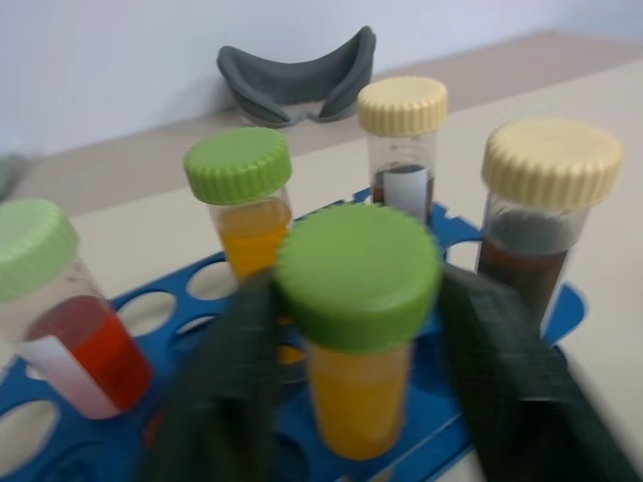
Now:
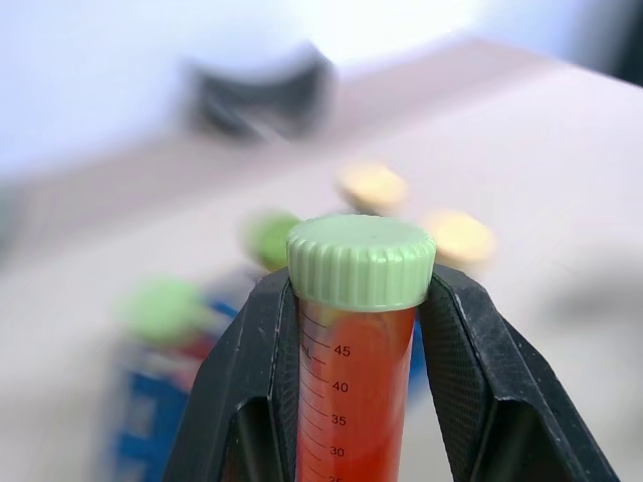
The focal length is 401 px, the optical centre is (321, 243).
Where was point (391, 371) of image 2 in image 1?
on the gripper
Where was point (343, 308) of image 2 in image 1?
moved
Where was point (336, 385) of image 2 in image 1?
moved
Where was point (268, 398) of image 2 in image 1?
on the gripper
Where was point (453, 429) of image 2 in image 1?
on the gripper
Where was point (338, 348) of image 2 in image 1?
moved
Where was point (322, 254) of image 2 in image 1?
moved
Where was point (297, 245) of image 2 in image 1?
moved
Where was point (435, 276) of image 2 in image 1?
on the gripper
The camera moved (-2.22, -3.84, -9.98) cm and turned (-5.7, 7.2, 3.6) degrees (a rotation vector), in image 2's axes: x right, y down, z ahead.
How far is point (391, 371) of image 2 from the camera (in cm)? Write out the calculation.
Match in image 1: it moves with the camera, so can't triangulate
Estimated depth ≈ 8.8 cm
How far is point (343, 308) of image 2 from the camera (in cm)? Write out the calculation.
Match in image 1: it moved, so can't triangulate
Estimated depth ≈ 7.9 cm
